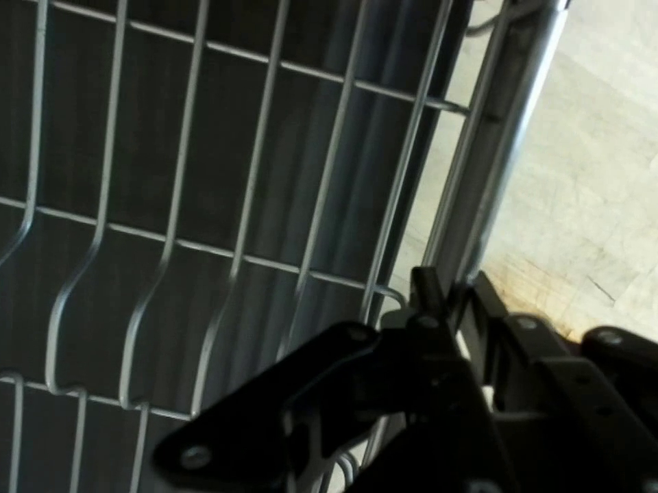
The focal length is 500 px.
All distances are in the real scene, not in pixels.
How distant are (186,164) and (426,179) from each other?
120mm

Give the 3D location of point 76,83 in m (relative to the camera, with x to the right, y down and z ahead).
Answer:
(-0.104, -0.067, 0.213)

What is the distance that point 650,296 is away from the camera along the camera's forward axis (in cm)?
27.4

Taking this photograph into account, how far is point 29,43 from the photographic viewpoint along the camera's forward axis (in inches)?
8.26

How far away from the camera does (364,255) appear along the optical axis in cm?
22.9

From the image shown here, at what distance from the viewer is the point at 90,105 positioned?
21.6cm

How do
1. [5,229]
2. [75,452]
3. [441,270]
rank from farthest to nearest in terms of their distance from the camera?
[75,452] > [5,229] > [441,270]

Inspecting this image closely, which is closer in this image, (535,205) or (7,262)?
(7,262)

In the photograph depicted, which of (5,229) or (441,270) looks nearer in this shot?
(441,270)

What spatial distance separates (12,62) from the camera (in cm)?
21.3

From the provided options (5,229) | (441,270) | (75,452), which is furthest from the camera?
(75,452)

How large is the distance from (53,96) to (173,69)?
2.04 inches

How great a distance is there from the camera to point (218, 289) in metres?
0.24

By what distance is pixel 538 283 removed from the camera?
0.28 metres

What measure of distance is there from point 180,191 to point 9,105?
3.06 inches

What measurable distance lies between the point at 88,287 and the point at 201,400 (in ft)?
0.25

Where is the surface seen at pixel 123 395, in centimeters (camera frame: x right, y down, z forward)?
(-9.9, 7.2, 24.9)

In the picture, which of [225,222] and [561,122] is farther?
[561,122]

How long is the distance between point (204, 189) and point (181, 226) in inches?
0.80

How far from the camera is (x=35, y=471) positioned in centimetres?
26.7

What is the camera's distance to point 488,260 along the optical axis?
273 mm

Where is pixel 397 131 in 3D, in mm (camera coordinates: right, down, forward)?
(30, -49, 214)

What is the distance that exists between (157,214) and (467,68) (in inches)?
6.40
